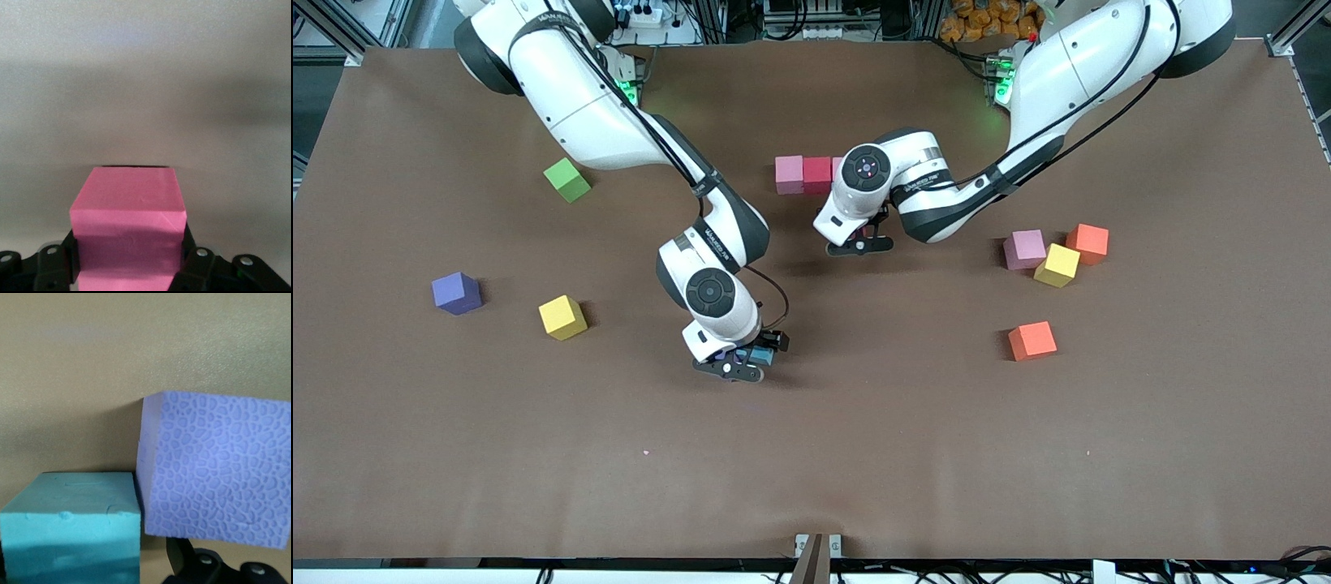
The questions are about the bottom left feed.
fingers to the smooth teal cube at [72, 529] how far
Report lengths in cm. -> Roughly 7.1 cm.
